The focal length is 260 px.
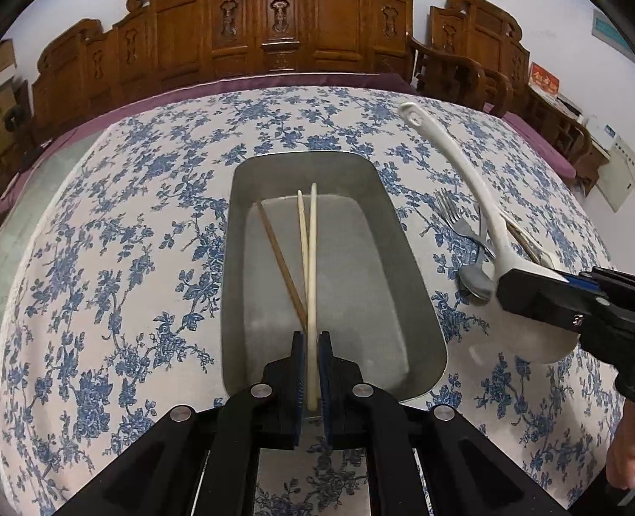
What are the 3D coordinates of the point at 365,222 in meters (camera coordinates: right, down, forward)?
(0.046, -0.034, 0.249)

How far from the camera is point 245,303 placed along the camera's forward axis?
0.193 m

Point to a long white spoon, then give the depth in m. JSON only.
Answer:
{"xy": [476, 181], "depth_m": 0.120}

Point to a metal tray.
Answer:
[233, 249]

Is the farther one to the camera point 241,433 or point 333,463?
point 333,463

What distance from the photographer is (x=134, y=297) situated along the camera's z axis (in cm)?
19.1

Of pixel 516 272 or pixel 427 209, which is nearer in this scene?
pixel 516 272

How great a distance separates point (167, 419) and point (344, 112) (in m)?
0.472

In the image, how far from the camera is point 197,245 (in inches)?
8.91

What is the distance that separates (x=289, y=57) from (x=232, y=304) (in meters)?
1.159

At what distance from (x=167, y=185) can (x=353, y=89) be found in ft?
1.469

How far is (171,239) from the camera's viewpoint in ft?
0.753

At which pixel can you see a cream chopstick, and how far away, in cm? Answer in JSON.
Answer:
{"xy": [303, 236], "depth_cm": 22.7}

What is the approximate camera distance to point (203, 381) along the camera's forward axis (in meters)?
0.158

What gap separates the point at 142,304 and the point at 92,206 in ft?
0.707

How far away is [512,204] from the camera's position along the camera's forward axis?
30.0 cm

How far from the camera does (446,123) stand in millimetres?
436

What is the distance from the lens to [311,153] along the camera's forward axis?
0.227 metres

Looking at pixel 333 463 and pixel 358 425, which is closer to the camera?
pixel 358 425

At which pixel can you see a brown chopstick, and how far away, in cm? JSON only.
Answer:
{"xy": [278, 257], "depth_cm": 21.7}

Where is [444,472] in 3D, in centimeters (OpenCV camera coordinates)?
(3.3, 5.3, 4.3)
